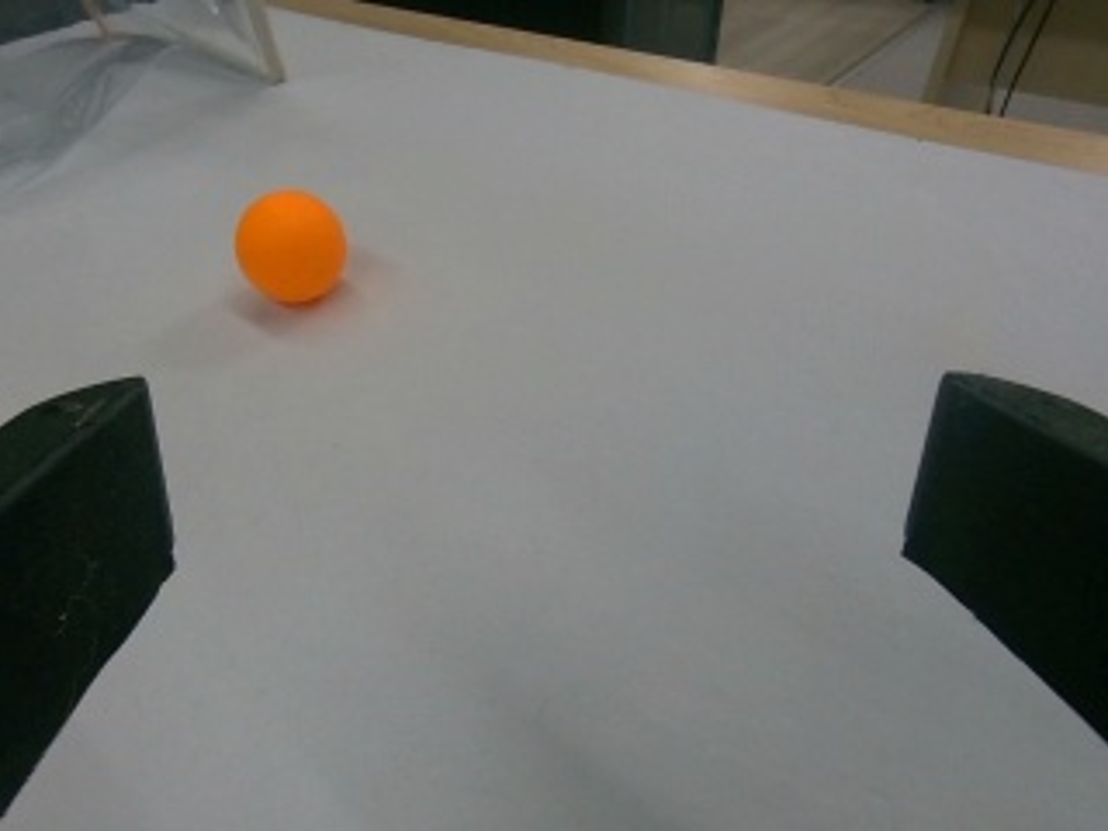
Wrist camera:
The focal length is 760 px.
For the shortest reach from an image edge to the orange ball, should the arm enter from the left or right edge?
Left
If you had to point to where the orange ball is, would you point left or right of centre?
Left
